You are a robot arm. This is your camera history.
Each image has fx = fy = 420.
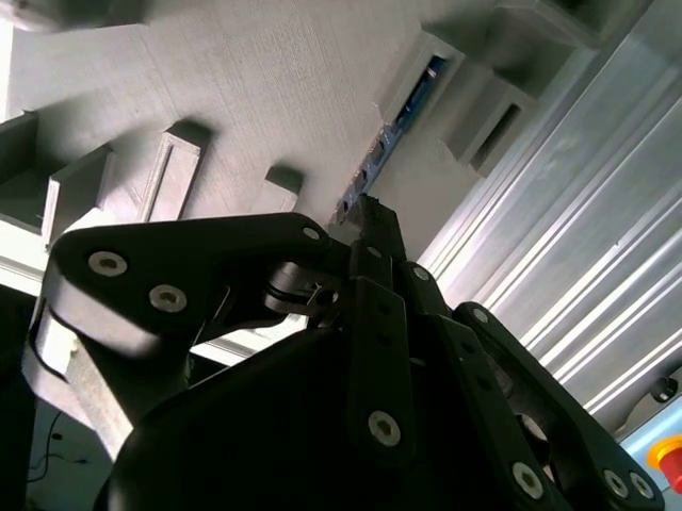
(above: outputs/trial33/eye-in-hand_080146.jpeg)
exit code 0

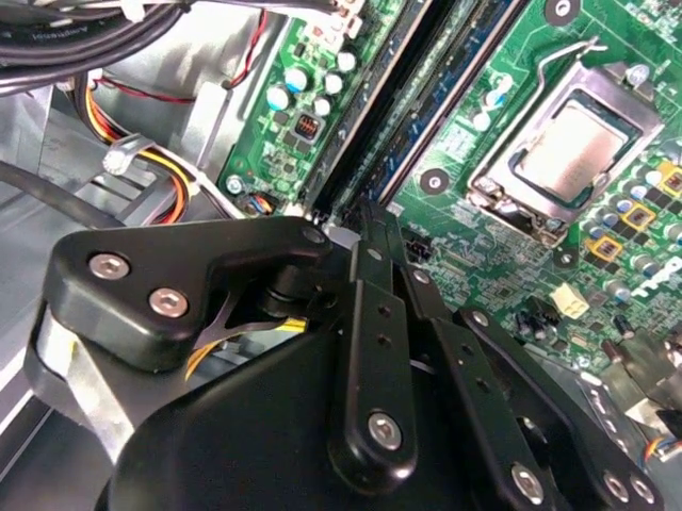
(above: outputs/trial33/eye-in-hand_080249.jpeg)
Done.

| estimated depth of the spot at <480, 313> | 12.5 cm |
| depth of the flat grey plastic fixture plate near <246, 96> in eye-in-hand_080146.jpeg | 18.2 cm |
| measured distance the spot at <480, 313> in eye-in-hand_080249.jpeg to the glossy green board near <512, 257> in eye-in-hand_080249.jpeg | 8.3 cm |
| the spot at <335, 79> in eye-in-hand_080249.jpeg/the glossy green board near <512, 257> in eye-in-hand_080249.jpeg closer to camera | the spot at <335, 79> in eye-in-hand_080249.jpeg |
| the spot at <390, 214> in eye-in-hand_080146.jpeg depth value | 15.7 cm |
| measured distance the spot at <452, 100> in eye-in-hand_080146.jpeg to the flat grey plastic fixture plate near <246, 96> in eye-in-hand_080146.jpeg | 8.9 cm |
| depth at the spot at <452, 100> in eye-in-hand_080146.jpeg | 18.1 cm |
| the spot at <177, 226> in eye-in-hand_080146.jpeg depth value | 9.4 cm |
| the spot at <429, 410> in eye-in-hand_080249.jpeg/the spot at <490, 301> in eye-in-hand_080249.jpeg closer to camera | the spot at <429, 410> in eye-in-hand_080249.jpeg |
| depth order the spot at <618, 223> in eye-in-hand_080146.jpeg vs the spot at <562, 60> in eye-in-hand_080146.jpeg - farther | the spot at <618, 223> in eye-in-hand_080146.jpeg |
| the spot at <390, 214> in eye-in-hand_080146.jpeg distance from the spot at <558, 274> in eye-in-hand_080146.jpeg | 13.0 cm |
